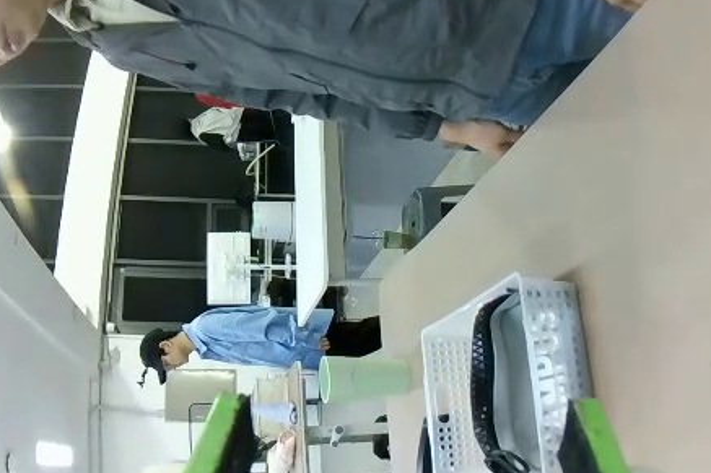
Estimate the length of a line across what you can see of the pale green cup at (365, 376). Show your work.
True span: about 7.5 cm
Opposite edges: (365, 358), (365, 399)
Apparent span = 399 - 358 = 41 px
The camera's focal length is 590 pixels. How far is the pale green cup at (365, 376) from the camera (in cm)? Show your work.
Distance = focal length * true span / apparent span = 590 * 7.5 / 41 = 107.9 cm
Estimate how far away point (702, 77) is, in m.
0.408
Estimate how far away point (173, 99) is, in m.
5.666
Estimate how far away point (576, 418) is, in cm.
12.3
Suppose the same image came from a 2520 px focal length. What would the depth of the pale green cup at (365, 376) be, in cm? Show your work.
Distance = focal length * true span / apparent span = 2520 * 7.5 / 41 = 461.0 cm
